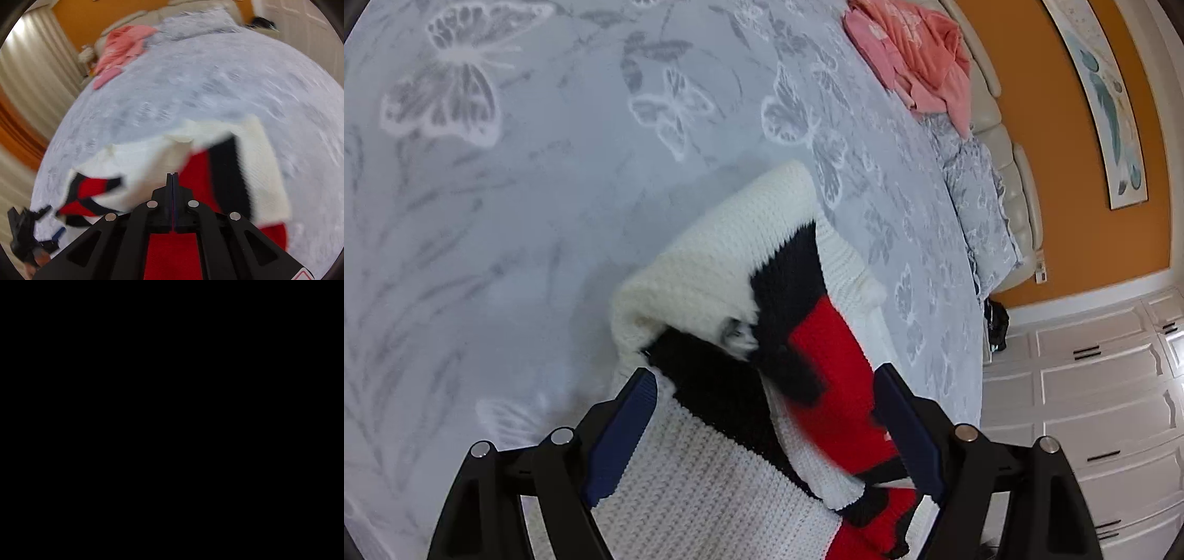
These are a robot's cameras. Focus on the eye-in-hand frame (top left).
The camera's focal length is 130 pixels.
Question: Could you tell me how far apart the surface at x=193, y=32 and the sweater at x=236, y=172 really are? I need it in cm.
Answer: 117.6

Question: Determine whether the sweater at x=236, y=172 is positioned at a distance of less than 8 centimeters from the camera. Answer yes or no.
Answer: No.

Question: Estimate the distance from the camera to the surface at x=166, y=206. I need it in cm.
Answer: 7.9

Question: So how far is the surface at x=166, y=206 from the surface at x=69, y=158? I need it in cm.
Answer: 50.8

